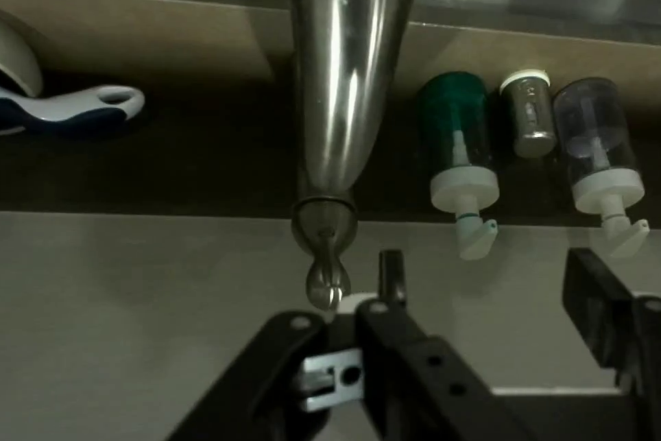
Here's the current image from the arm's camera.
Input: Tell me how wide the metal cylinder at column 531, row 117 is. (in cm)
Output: 4 cm
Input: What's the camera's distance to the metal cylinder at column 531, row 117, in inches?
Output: 18 in
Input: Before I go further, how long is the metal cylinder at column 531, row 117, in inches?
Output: 3 in
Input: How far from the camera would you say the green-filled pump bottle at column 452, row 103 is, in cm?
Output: 46 cm
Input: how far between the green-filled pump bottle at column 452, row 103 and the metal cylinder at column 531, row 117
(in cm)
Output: 7 cm
